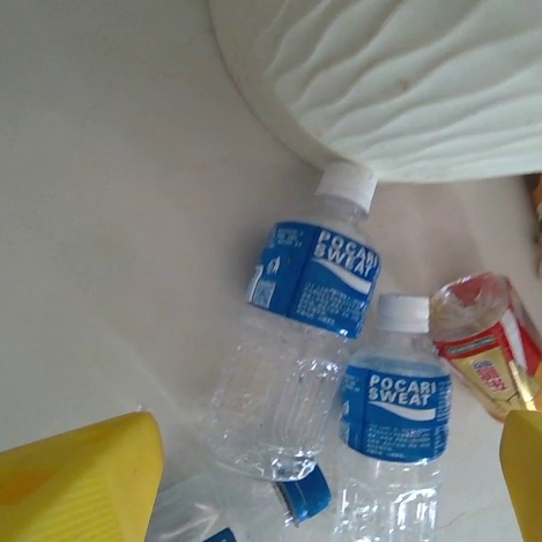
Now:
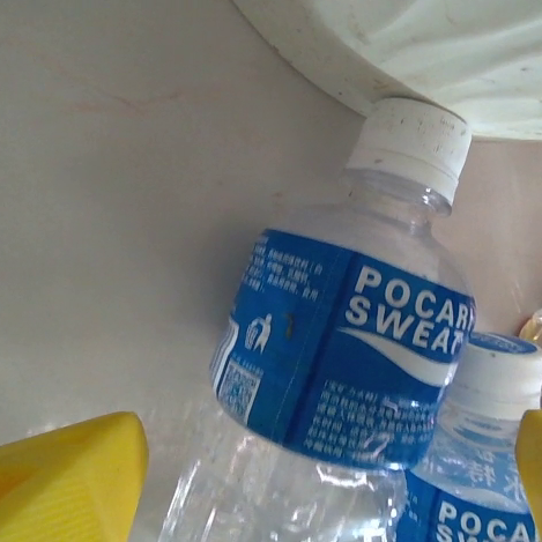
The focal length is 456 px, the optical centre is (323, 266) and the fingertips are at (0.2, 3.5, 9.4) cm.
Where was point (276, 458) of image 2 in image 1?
[282, 322]
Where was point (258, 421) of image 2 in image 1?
[274, 304]
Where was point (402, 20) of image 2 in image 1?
[336, 127]
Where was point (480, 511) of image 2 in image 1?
[392, 376]
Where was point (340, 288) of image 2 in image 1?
[311, 240]
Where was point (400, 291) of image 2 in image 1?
[338, 242]
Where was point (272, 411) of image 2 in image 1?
[280, 299]
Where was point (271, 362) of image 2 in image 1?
[280, 277]
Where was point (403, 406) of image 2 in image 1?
[343, 297]
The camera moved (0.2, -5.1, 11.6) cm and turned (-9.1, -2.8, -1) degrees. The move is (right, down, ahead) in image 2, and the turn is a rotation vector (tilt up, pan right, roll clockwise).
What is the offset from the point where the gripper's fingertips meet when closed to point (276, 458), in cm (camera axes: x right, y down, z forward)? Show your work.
Same point in image 1: (282, 322)
Lens distortion: small
With the camera's turn undone = (282, 322) rotated by (9.1, 2.8, 1) degrees = (304, 249)
Disparity in y = 249 − 458 = -209 px
Pixels from centre = 249 − 266 = -17 px
Depth = (focal length × move down − pixels from centre × move ahead) ÷ disparity = (456 × (-5.1) − (-17) × 11.6) ÷ (-209) = (-2325.6 − (-197.2)) ÷ (-209) = -2128.4 ÷ (-209) = 10.2 cm
Right of the camera = (x − centre x) × depth ÷ focal length = (276 − 323) × 10.2 ÷ 456 = -1.1 cm
Down from the camera = (y − centre y) × depth ÷ focal length = (458 − 266) × 10.2 ÷ 456 = 4.3 cm
From the fingertips = (right, down, depth) − fingertips = (-1.1, 4.3, 10.2) − (0.2, 3.5, 9.4) = (-1.3, 0.8, 0.8) cm
Between the fingers? maybe
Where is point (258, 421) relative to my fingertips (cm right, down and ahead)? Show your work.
Same point in image 1: (274, 304)
Lens distortion: small
With the camera's turn undone = (274, 304) rotated by (9.1, 2.8, 1) degrees = (296, 231)
Disparity in y = 231 − 421 = -190 px
Pixels from centre = 231 − 266 = -35 px
Depth = (focal length × move down − pixels from centre × move ahead) ÷ disparity = (456 × (-5.1) − (-35) × 11.6) ÷ (-190) = (-2325.6 − (-406)) ÷ (-190) = -1919.6 ÷ (-190) = 10.1 cm
Right of the camera = (x − centre x) × depth ÷ focal length = (258 − 323) × 10.1 ÷ 456 = -1.4 cm
Down from the camera = (y − centre y) × depth ÷ focal length = (421 − 266) × 10.1 ÷ 456 = 3.4 cm
From the fingertips = (right, down, depth) − fingertips = (-1.4, 3.4, 10.1) − (0.2, 3.5, 9.4) = (-1.6, -0.1, 0.7) cm
Between the fingers? maybe
